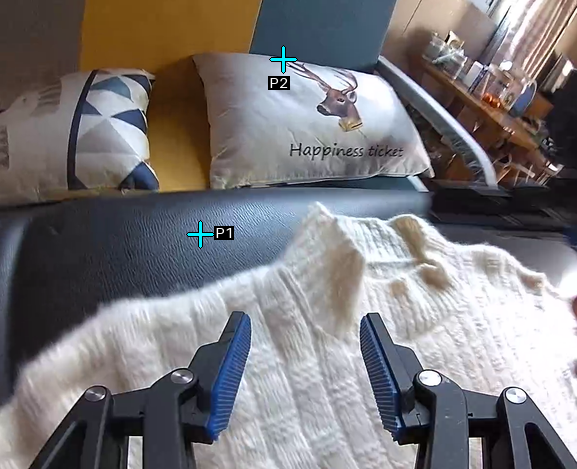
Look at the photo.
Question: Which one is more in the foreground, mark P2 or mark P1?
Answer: Mark P1

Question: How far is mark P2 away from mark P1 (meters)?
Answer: About 0.527 m

